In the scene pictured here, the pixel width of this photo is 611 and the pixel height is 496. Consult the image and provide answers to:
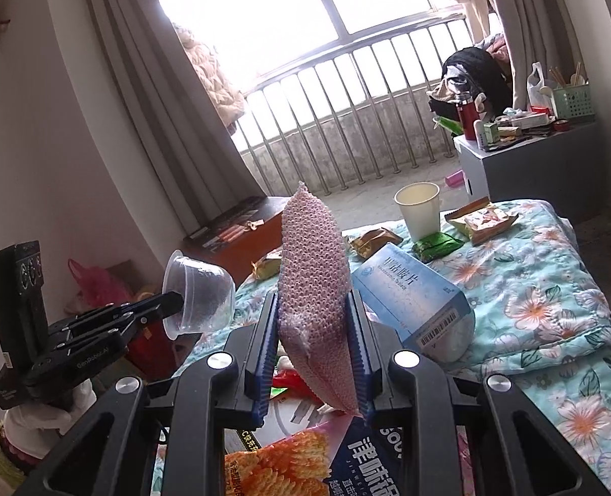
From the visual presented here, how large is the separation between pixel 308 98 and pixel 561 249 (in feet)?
7.36

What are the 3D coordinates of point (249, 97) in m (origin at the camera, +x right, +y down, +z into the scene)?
(-0.460, -1.205, 2.272)

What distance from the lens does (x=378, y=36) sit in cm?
182.1

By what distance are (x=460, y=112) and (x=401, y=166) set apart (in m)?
1.30

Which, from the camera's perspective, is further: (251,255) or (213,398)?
(251,255)

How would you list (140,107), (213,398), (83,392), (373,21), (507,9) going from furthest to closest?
(373,21), (140,107), (507,9), (83,392), (213,398)

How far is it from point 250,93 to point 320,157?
30.71 inches

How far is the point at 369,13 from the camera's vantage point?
1896 mm

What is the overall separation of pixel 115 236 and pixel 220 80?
1.32 metres

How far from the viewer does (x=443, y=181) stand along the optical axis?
1845 millimetres

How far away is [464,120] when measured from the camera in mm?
1064

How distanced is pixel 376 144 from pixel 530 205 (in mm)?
2009

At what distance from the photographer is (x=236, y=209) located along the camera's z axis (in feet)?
5.10

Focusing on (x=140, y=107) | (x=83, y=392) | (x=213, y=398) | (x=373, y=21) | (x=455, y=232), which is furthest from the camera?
(x=373, y=21)

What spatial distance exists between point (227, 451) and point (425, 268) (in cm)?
26.4

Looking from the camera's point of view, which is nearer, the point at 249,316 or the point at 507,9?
the point at 249,316

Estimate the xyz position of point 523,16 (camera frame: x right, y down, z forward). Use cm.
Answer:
(91.4, -94.4, 77.2)

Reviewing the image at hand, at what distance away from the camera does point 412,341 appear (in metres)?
0.24

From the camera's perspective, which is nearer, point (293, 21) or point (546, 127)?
point (546, 127)

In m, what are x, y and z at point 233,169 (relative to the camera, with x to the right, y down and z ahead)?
(-0.365, -0.392, 1.499)

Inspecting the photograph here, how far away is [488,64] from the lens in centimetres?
117.3

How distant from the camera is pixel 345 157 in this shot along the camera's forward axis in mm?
2409

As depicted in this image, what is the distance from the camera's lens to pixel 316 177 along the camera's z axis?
255.2cm
